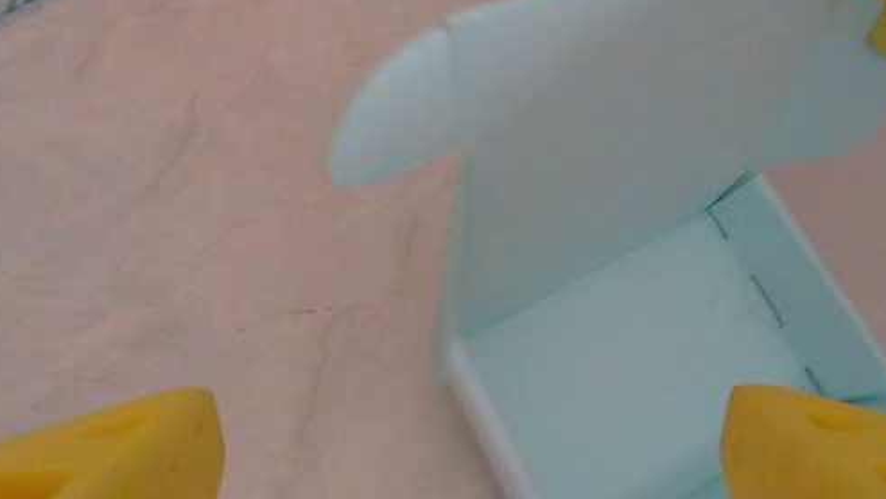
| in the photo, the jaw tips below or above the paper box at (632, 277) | below |
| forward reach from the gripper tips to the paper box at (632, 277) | 199 mm |
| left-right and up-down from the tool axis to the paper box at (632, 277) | 76 mm right / 119 mm down |
